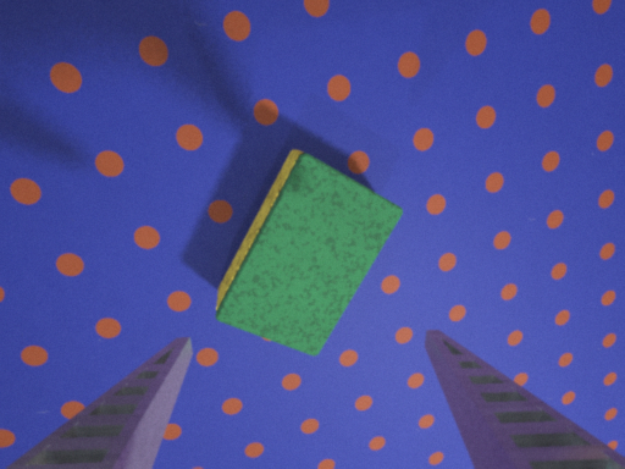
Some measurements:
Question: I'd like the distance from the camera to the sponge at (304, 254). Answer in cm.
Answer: Maybe 16.9 centimetres.

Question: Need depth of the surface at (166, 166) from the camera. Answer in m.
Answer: It's roughly 0.175 metres from the lens.

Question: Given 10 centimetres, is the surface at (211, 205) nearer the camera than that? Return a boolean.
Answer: False

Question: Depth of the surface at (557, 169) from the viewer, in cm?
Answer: It's 22.2 centimetres away.

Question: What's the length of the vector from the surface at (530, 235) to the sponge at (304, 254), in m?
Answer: approx 0.159 metres

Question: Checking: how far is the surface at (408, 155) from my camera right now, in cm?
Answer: Roughly 20.0 centimetres.

